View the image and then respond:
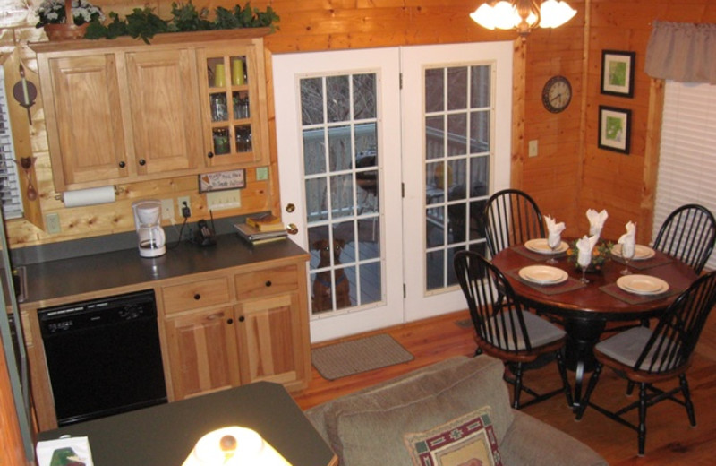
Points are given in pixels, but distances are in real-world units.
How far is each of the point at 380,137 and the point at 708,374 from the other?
246 cm

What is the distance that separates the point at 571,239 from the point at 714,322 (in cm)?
103

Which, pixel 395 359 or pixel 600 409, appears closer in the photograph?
pixel 600 409

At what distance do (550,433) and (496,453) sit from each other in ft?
0.82

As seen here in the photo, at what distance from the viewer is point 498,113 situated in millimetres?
5234

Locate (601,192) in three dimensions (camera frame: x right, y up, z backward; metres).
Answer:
(1.77, 0.29, -5.52)

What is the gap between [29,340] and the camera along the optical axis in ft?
11.9

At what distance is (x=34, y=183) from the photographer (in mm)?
4078

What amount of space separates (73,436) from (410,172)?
331 centimetres

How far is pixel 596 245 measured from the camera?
4.50 metres

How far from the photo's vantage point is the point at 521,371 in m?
4.11

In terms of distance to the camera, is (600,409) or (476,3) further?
(476,3)

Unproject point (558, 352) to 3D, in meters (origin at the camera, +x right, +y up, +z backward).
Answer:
(1.11, -0.66, -4.23)

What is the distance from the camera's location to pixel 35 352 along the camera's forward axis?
365 cm

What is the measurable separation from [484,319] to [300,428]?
2.17 metres

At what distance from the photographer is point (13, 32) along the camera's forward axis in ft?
12.7

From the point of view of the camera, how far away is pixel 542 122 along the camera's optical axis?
542 cm

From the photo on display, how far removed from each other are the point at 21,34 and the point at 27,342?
1565 mm

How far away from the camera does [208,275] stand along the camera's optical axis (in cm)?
396

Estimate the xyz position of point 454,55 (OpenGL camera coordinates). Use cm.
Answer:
(63, 116, -499)

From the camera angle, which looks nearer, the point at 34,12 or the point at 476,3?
the point at 34,12
